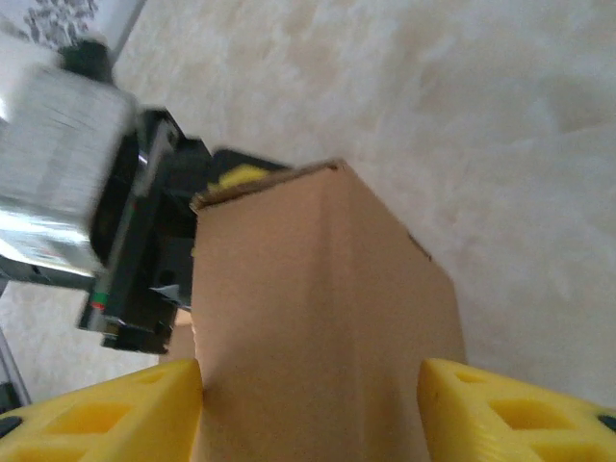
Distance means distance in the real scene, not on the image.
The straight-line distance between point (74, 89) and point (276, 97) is 27 cm.
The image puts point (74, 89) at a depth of 9 cm.
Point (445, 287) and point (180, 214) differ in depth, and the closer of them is point (180, 214).
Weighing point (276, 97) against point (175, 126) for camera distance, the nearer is point (175, 126).
